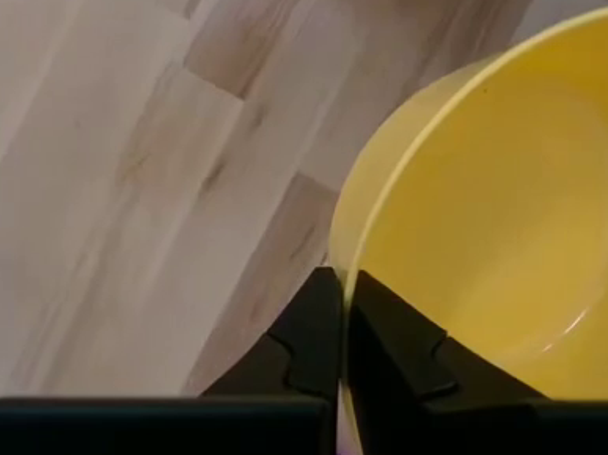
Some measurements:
Is pixel 489,316 nearer the camera than pixel 10,369, or is it the reverse? Answer: pixel 489,316
How far away does pixel 409,211 sit from the point where this was shot (millimeters)? Answer: 132
From the camera, how far is pixel 148,218 (millimeters)? Answer: 263
Find the distance between pixel 190,58 and the camera. [millimeters] Answer: 253
Estimate the camera's range to pixel 269,250. [millimeters] Answer: 292
How far is pixel 489,316 located from pixel 409,211 (millimeters)? Answer: 46
Estimate how far pixel 148,218 lies from pixel 269,250 in the physical scene. [millimeters] Answer: 70
